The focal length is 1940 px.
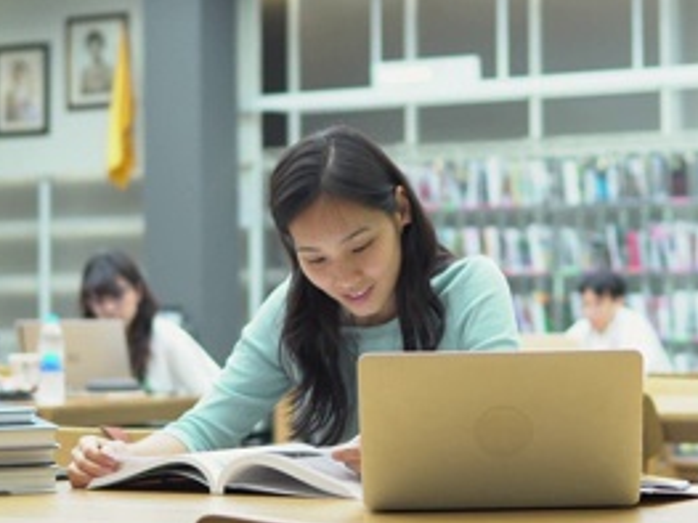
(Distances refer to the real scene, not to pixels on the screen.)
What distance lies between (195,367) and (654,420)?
288 centimetres

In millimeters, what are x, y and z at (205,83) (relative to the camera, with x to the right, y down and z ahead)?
(-902, -1122, 12280)

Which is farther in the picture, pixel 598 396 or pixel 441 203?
pixel 441 203

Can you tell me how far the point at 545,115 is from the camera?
12008 mm

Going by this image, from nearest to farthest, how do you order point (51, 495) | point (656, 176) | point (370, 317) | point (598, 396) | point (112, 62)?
point (598, 396)
point (51, 495)
point (370, 317)
point (656, 176)
point (112, 62)

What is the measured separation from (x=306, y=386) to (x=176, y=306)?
8.62m

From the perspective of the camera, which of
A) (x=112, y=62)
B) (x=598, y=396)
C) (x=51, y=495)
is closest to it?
(x=598, y=396)

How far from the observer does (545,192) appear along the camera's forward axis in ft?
37.5

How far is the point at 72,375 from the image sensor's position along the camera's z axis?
711 centimetres

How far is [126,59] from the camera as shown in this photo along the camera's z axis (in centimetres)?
1311

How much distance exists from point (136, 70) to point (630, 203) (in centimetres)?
380

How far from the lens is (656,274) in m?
11.1

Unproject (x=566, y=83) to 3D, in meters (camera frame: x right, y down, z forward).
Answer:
(1.33, -1.09, 11.82)

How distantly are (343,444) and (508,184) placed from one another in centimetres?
887

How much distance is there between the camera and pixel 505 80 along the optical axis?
39.4 ft

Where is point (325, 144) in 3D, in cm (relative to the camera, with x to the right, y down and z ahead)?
(-4, -17, 291)

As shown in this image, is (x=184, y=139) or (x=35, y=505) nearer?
(x=35, y=505)

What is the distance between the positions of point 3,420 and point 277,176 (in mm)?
620

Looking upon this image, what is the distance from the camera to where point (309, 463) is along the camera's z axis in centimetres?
241

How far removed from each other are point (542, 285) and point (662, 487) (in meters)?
9.18

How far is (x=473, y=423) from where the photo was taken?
2.09 meters

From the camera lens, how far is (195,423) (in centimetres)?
307

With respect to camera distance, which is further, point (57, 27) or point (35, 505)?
point (57, 27)
